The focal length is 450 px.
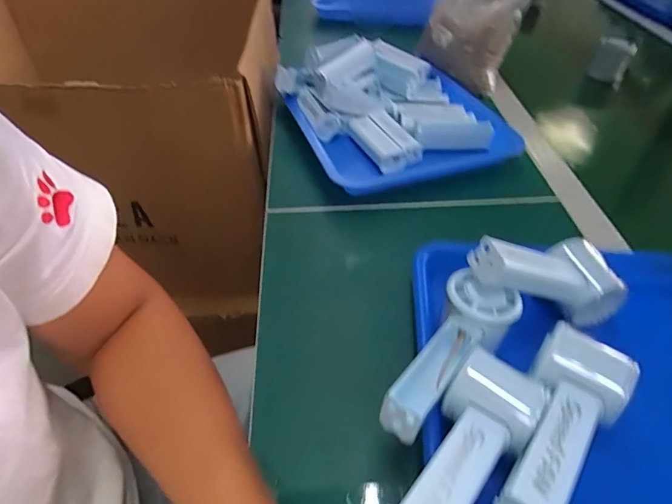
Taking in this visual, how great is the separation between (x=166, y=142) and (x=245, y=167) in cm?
11.7

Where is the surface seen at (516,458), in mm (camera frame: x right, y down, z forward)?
(114, 130, 281)

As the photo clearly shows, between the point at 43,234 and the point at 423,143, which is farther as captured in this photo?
the point at 423,143

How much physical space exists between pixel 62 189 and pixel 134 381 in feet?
0.449

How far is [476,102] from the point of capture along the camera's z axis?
2.107 feet

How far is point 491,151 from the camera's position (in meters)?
0.582

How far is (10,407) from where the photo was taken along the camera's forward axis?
0.831ft

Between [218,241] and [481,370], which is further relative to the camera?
[218,241]

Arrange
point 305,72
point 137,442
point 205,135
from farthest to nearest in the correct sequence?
point 305,72 → point 205,135 → point 137,442

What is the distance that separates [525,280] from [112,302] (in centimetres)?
31.3

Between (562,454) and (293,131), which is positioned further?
(293,131)

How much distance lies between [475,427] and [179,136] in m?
0.502

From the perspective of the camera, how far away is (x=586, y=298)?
367 millimetres

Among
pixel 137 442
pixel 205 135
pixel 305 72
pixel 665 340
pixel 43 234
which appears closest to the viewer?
pixel 43 234

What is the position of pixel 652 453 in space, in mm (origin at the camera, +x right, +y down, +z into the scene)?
(328, 208, 461)

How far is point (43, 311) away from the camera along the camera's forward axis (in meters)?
0.283

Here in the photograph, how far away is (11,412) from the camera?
0.253 meters

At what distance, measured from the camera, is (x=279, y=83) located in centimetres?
65.1

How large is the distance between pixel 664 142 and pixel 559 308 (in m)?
0.863

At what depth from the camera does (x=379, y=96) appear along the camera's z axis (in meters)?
0.672

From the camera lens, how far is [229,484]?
0.265 metres

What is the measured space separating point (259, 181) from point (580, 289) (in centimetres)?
39.9

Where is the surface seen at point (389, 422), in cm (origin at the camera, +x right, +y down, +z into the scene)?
(3.5, 11.2, 29.3)
